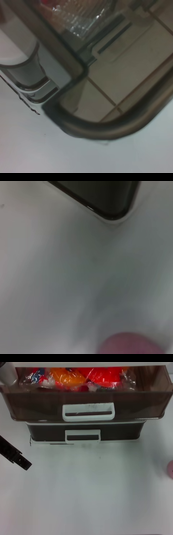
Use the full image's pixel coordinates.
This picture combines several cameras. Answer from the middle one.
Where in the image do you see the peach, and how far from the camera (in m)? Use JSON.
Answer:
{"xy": [130, 343], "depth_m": 0.228}

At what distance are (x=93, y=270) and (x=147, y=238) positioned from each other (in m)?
0.065

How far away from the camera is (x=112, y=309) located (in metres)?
0.240

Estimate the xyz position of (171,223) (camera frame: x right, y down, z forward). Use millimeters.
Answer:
(88, -46, 243)

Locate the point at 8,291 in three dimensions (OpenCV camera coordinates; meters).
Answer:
(-0.085, 0.027, 0.240)

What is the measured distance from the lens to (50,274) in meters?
0.241

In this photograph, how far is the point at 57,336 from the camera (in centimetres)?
24.0

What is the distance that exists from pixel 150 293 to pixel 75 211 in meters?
0.118

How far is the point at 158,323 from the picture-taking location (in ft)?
0.785

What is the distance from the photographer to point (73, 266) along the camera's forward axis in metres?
0.241

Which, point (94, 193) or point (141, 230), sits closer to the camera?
point (94, 193)

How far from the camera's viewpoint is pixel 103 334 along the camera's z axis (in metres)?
0.240

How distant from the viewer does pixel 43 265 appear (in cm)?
24.1

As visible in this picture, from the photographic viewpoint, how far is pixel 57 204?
0.793 feet

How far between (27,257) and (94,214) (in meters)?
0.086

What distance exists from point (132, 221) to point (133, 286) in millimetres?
70

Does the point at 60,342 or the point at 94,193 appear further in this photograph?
the point at 60,342
